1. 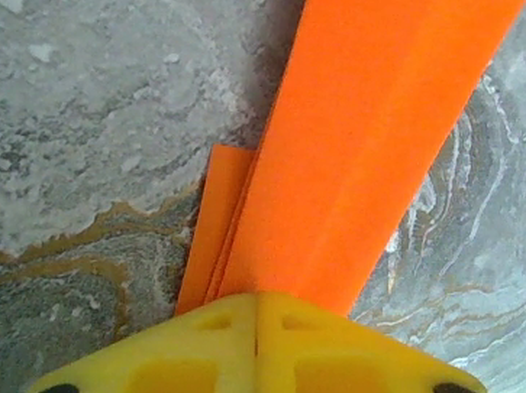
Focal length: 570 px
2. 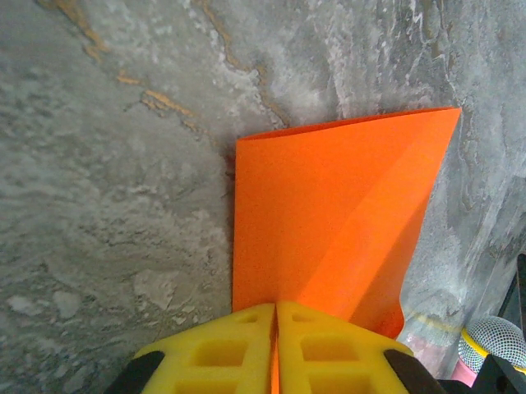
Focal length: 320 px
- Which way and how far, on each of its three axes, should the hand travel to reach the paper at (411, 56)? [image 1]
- 2.5 cm right, then 4.1 cm up, then 1.6 cm forward.
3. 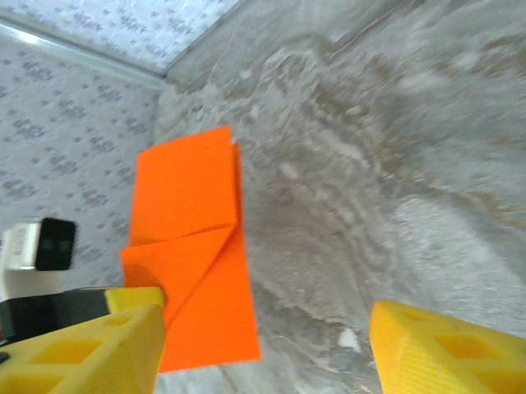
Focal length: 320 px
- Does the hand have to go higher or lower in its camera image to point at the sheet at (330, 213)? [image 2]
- Up.
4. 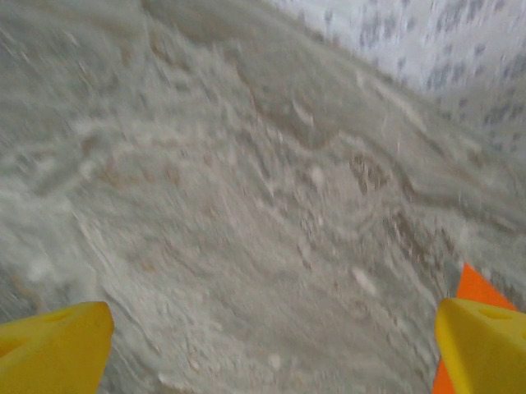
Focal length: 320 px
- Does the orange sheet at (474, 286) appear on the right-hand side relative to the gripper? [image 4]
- Yes.
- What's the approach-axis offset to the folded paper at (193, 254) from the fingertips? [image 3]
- 13.3 cm.
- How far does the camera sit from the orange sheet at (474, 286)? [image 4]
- 36.7 cm.
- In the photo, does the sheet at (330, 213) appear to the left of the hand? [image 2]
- No.
